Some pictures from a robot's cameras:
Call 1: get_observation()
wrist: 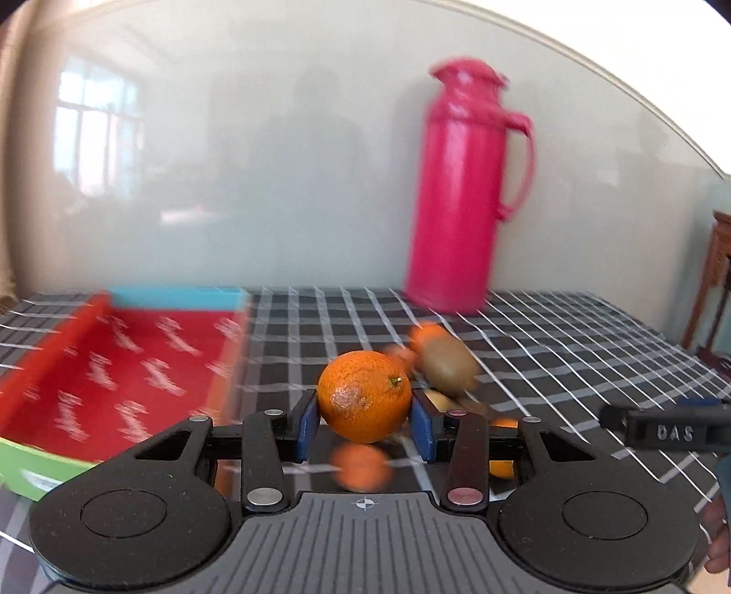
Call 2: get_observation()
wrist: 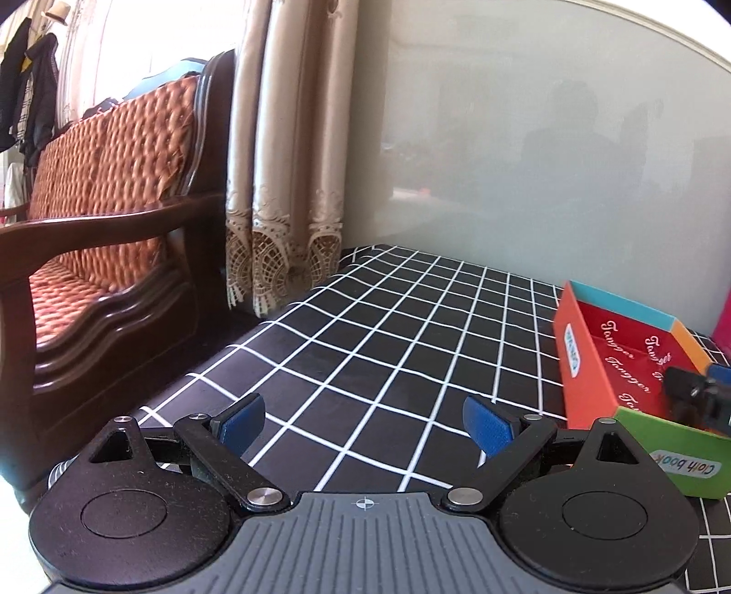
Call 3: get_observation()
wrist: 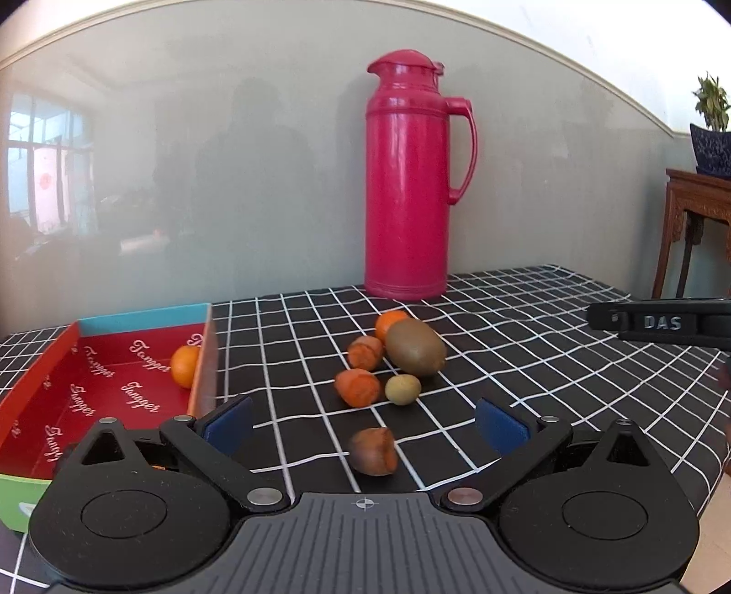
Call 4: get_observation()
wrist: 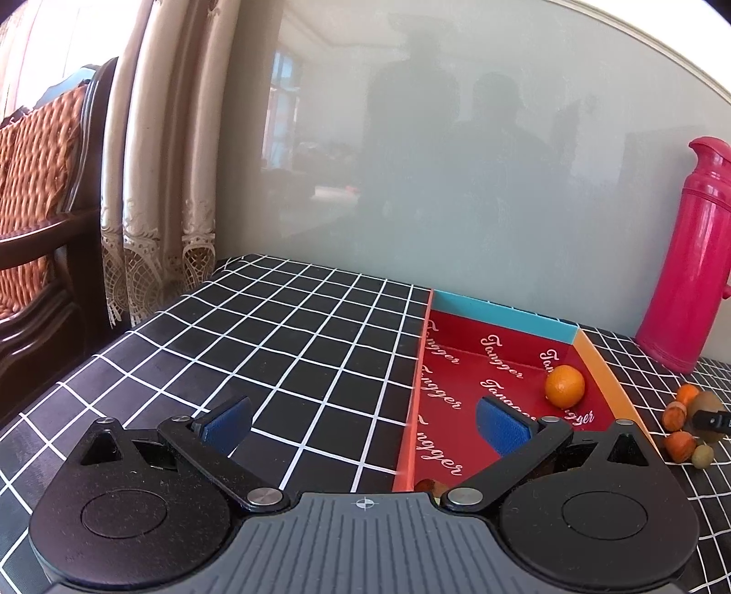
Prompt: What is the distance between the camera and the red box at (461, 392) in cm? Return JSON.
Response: {"answer_cm": 27.3}

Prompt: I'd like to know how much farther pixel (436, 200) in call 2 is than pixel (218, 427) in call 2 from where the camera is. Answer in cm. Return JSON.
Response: {"answer_cm": 47.1}

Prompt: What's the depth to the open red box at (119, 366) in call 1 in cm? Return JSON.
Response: {"answer_cm": 26.4}

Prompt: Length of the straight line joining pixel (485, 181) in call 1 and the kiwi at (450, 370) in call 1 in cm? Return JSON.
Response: {"answer_cm": 28.7}

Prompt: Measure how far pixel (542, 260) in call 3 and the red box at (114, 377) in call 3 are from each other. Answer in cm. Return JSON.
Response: {"answer_cm": 82.4}

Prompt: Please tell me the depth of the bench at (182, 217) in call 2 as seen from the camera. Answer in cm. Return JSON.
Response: {"answer_cm": 51.9}

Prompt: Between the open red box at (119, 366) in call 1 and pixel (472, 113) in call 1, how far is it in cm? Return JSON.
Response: {"answer_cm": 51.1}

